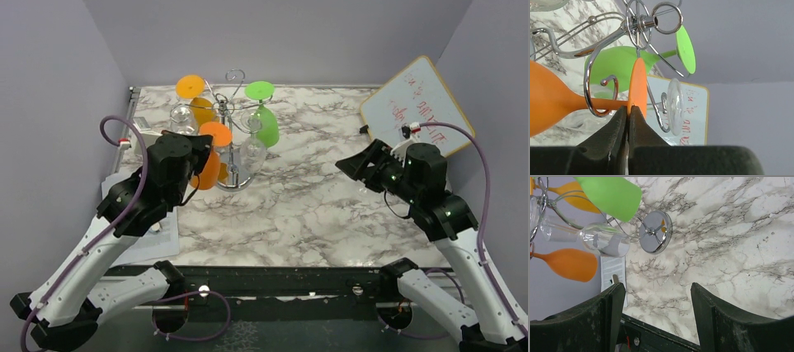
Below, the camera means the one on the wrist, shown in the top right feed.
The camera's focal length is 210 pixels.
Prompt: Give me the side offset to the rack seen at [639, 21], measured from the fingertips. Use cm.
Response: right 0.6

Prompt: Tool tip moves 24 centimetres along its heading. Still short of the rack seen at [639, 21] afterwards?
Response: no

